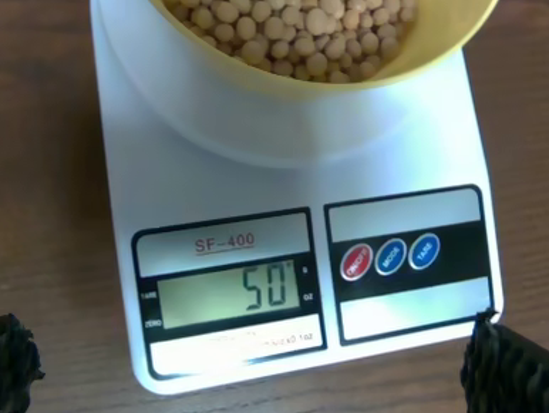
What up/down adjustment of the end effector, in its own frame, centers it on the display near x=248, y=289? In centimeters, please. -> 3.9 cm down.
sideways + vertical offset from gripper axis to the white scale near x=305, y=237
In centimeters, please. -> 2.0 cm right and 2.3 cm down.
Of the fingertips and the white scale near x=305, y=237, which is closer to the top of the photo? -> The white scale near x=305, y=237.
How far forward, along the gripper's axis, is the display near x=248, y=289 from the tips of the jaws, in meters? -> 0.069 m.
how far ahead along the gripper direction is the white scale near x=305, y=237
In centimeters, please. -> 8.1 cm.
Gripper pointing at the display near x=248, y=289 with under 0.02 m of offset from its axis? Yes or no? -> No.
